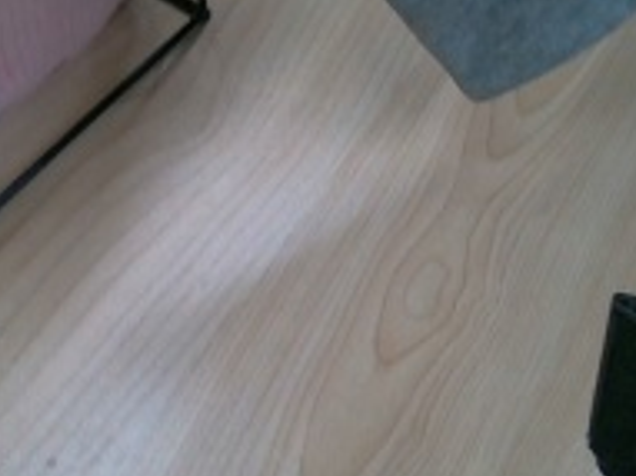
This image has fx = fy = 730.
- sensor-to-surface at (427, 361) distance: 9 inches
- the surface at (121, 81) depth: 10 inches
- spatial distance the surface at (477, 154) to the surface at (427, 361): 3 inches
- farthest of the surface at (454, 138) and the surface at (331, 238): the surface at (454, 138)
